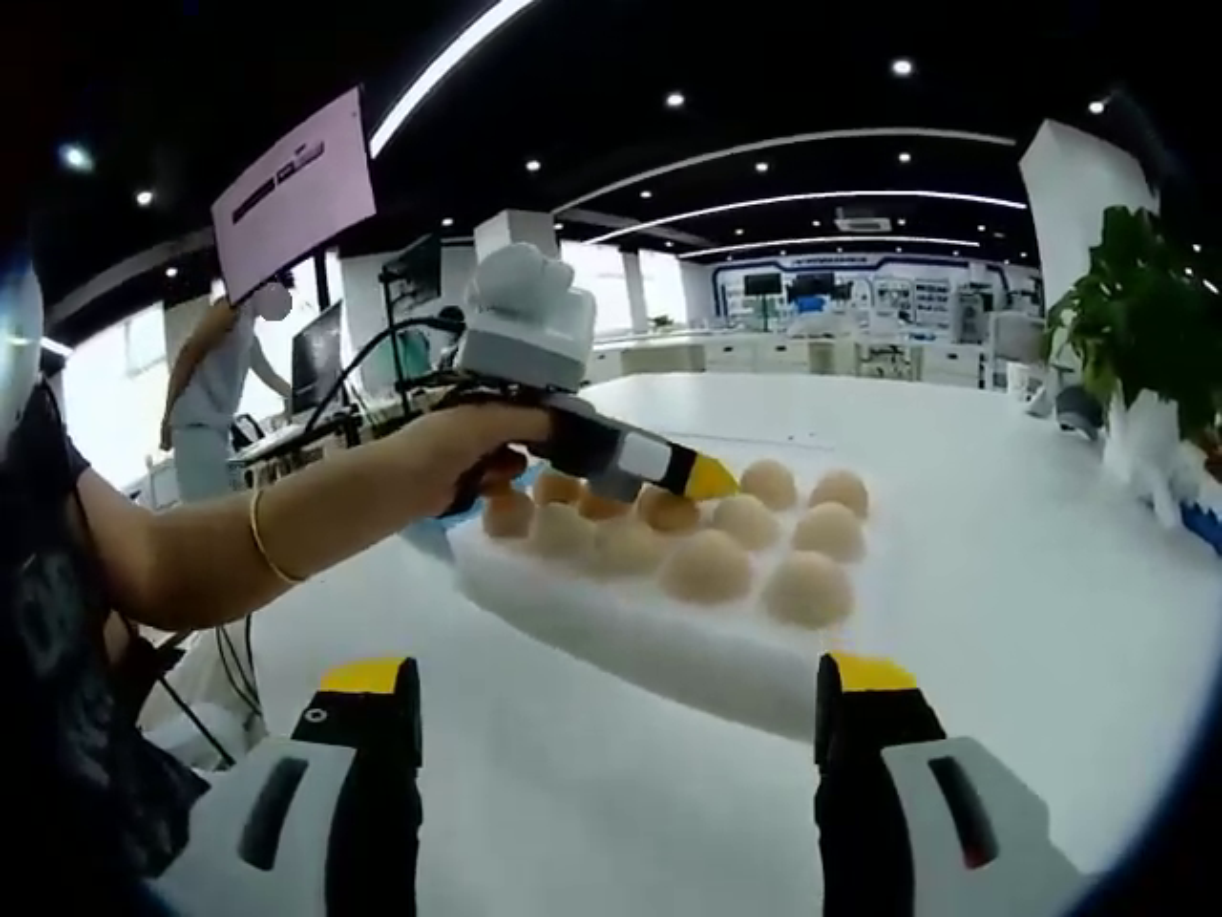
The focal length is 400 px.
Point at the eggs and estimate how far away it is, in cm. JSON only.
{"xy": [707, 566], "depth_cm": 19.0}
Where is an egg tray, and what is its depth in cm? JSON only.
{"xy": [631, 621], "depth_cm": 19.1}
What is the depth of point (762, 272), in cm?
548.0
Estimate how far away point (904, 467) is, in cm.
36.6
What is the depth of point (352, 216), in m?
0.58
